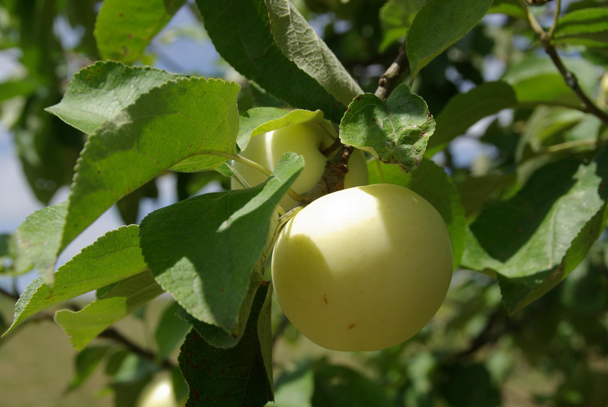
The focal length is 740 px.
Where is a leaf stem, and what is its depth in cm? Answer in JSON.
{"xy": [250, 164], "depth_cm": 29.3}
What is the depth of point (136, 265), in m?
0.272
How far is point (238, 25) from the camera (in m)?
0.320
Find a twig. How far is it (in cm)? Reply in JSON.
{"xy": [346, 151], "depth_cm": 30.0}
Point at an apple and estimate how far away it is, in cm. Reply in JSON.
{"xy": [363, 268], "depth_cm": 26.0}
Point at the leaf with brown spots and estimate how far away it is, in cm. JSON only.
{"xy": [231, 364], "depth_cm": 30.5}
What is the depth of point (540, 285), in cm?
31.5
